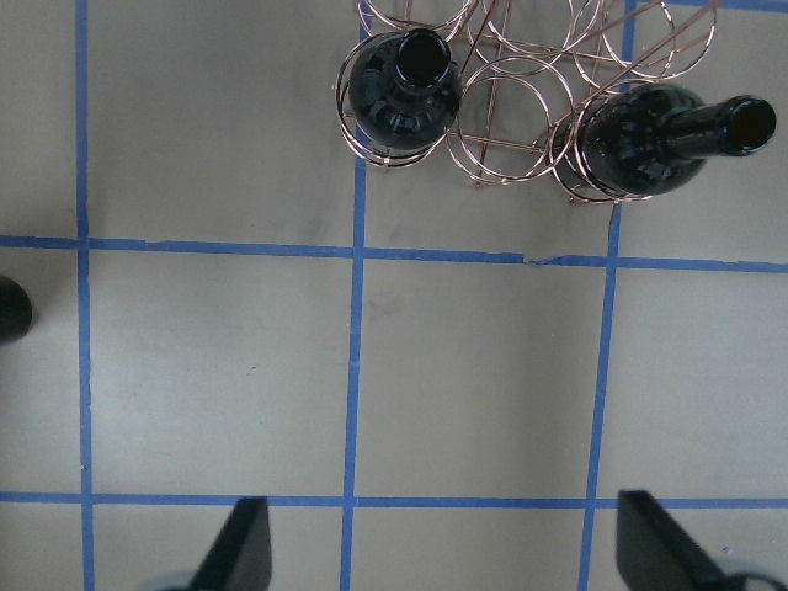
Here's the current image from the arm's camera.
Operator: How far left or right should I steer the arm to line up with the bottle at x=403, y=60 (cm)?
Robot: 0.9 left
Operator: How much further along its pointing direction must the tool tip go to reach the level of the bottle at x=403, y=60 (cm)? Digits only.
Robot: 11.8
